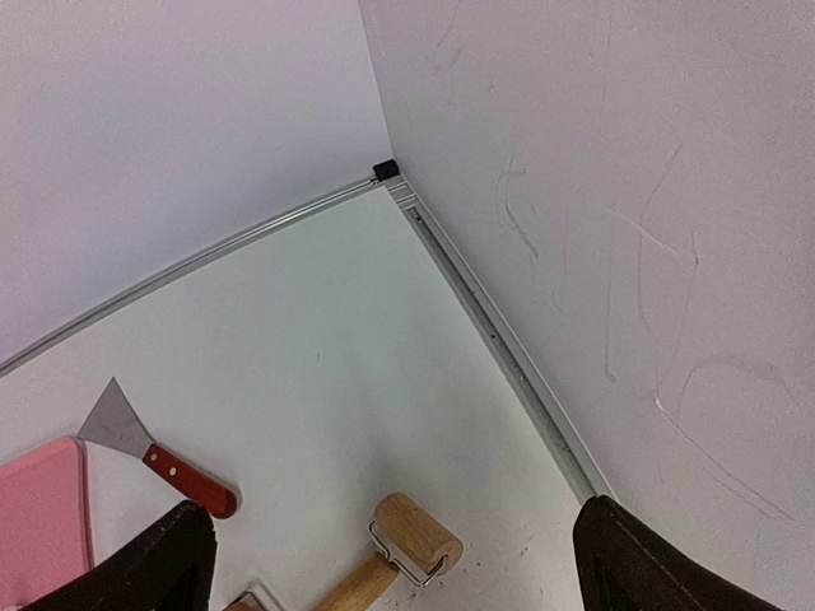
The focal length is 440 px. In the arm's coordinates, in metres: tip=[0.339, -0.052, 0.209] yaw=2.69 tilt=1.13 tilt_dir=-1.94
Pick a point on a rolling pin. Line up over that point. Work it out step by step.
Rolling pin: at (411, 528)
Where the gripper would land: (458, 571)
Offset right in the picture ≈ -0.025 m
Offset up in the picture ≈ 0.027 m
Picture right, in the arm's axes = (cos(yaw), sin(yaw)) = (cos(2.69), sin(2.69)) = (-0.900, 0.436)
Picture up, in the arm's axes = (-sin(yaw), cos(yaw)) = (-0.436, -0.900)
Move = offset right × picture right + offset up × picture up = -0.025 × (-0.900, 0.436) + 0.027 × (-0.436, -0.900) = (0.011, -0.035) m
Goal = tip + move = (0.339, -0.052) + (0.011, -0.035) = (0.350, -0.087) m
Length of the move = √(0.011² + (-0.035)²) = 0.037 m
Lined up before moving (within 0.02 m)? 0.037 ≥ 0.02, so no
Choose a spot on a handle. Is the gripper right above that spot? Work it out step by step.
Handle: at (180, 474)
Where the gripper would land: (458, 571)
Offset right in the picture ≈ -0.223 m
Offset up in the picture ≈ 0.068 m
Picture right, in the arm's axes = (cos(yaw), sin(yaw)) = (cos(2.69), sin(2.69)) = (-0.900, 0.436)
Picture up, in the arm's axes = (-sin(yaw), cos(yaw)) = (-0.436, -0.900)
Move = offset right × picture right + offset up × picture up = -0.223 × (-0.900, 0.436) + 0.068 × (-0.436, -0.900) = (0.171, -0.158) m
Goal = tip + move = (0.339, -0.052) + (0.171, -0.158) = (0.510, -0.210) m
Length of the move = √(0.171² + (-0.158)²) = 0.233 m
Lined up (within 0.02 m)? 0.233 ≥ 0.02, so no
